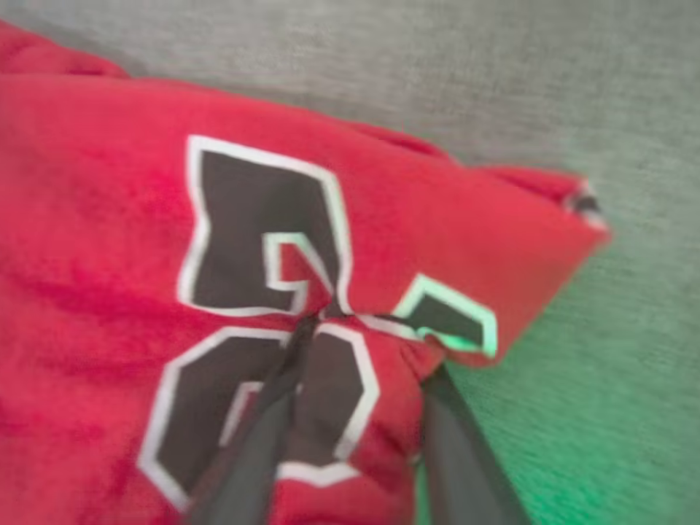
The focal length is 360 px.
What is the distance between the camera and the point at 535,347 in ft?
0.257

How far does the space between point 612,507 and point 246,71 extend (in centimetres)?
13.5

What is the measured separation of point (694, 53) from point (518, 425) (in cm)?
8.8

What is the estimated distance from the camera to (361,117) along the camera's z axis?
85 mm

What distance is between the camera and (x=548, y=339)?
0.078m

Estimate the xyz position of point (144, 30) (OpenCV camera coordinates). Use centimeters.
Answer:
(-5.8, -6.6, 9.9)

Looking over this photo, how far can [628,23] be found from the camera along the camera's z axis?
7.2cm

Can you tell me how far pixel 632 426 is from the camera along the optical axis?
0.075 metres

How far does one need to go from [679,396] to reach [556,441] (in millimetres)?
27

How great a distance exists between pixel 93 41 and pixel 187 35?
3.3 cm

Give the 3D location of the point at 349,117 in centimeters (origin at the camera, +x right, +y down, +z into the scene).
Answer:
(0.0, -3.5, 8.5)

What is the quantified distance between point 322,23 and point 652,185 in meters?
0.083

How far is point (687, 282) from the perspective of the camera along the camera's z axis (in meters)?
0.071

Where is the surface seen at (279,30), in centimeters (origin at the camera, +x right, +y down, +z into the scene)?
(-1.8, -5.9, 9.0)

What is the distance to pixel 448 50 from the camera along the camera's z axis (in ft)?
0.264

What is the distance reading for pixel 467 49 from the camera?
0.261ft

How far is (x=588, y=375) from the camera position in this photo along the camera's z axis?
0.251 feet
